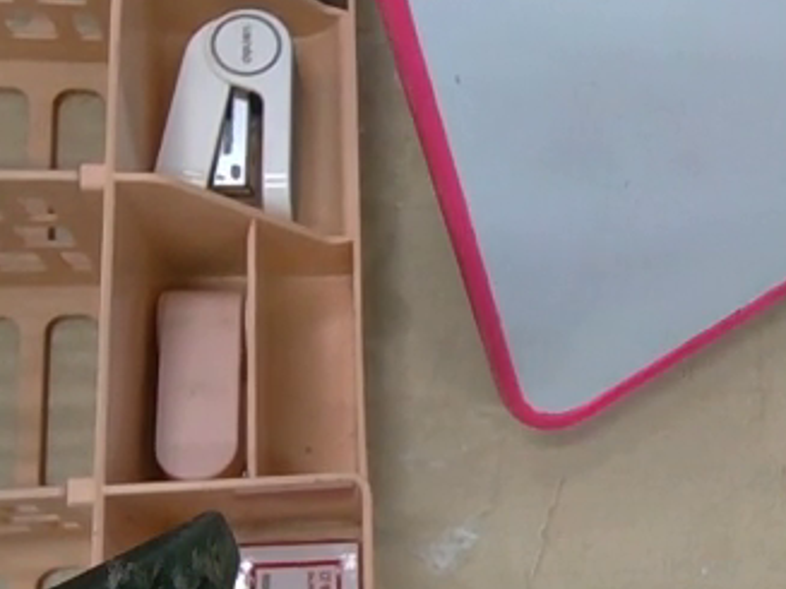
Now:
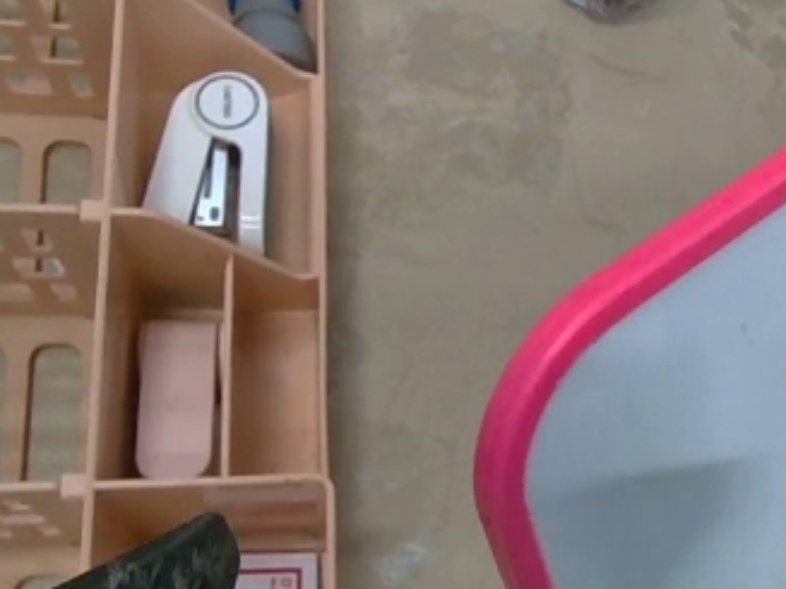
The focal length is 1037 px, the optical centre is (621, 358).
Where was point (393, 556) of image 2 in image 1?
[440, 542]
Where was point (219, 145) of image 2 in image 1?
[239, 93]
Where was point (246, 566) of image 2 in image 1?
[277, 560]
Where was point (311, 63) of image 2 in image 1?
out of view
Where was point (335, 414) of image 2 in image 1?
[375, 388]
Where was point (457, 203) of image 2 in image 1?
hidden
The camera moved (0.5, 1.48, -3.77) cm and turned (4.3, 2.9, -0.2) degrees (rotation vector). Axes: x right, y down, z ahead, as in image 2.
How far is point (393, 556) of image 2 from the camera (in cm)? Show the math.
Same point in image 1: (440, 542)
Lens distortion: small
Corrected for the turn = (440, 542) rotated by (-4.3, -2.9, 0.2) degrees = (381, 625)
Disparity in y = 625 - 556 = 69 px
Pixels from centre = 625 - 358 = 267 px
Depth = (focal length · move down - pixels from centre · move ahead) / disparity = (1037 · 1.48 - 267 · (-3.77)) / 69 = (1534.76 - (-1006.59)) / 69 = 2541.35 / 69 = 36.8 cm
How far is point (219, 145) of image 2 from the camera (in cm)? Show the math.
Same point in image 1: (239, 93)
Lens distortion: small
Corrected for the turn = (239, 93) rotated by (-4.3, -2.9, 0.2) degrees = (186, 169)
Disparity in x = 186 - 219 = -33 px
Pixels from centre = 186 - 621 = -435 px
Depth = (focal length · move right - pixels from centre · move ahead) / disparity = (1037 · 0.5 - (-435) · (-3.77)) / (-33) = (518.5 - 1639.95) / (-33) = -1121.45 / (-33) = 34.0 cm
